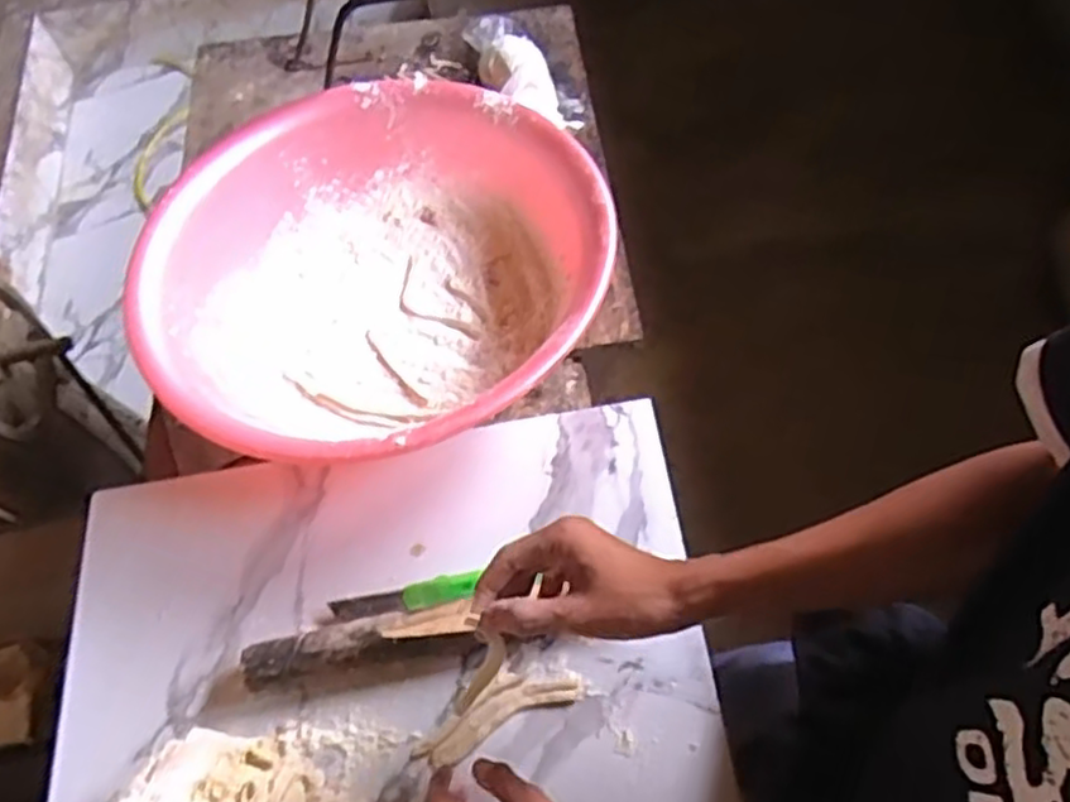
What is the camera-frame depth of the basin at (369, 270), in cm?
78.6
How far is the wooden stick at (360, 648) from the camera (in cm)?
64.1
